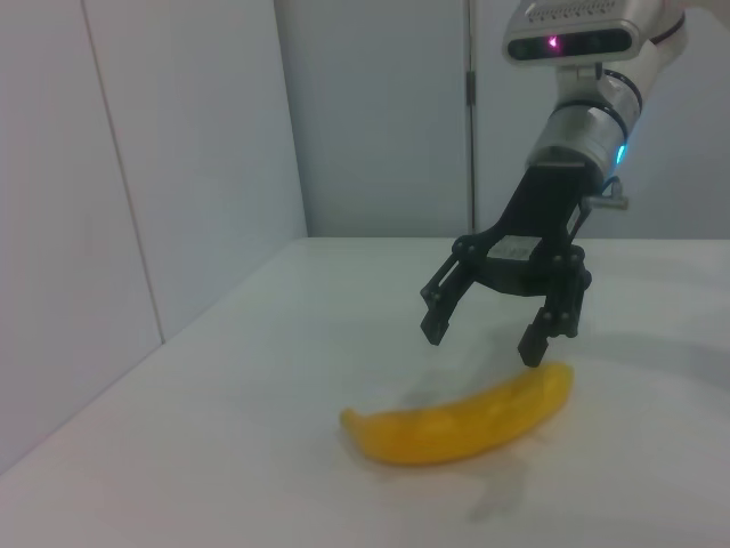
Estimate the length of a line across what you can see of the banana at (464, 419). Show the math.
True size ≈ 16.0 cm
Opposite edges: (356, 444), (567, 397)
Apparent size = √((567 - 356)² + (444 - 397)²) = 216 px
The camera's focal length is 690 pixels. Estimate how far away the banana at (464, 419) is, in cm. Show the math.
Distance from the camera = focal length · true size / apparent size = 690 · 16.0 / 216 = 51.1 cm
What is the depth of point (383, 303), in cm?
72.8
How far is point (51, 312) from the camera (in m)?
0.548
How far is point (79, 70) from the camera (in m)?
0.567
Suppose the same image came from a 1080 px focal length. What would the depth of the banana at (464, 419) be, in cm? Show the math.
Distance from the camera = focal length · true size / apparent size = 1080 · 16.0 / 216 = 80.0 cm
